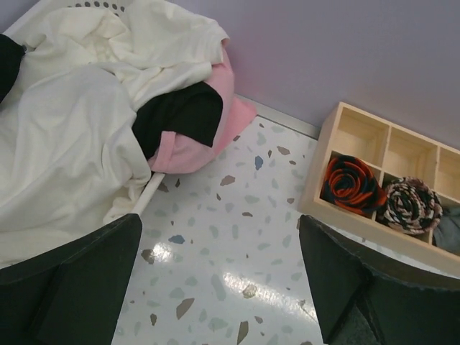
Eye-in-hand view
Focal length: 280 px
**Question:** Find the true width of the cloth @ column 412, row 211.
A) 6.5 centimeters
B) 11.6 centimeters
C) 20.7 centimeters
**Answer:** A

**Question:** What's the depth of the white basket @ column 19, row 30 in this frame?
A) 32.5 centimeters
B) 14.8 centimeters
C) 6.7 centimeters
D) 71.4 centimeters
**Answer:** A

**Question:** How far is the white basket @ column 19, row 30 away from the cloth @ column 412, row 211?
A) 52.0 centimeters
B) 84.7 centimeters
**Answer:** A

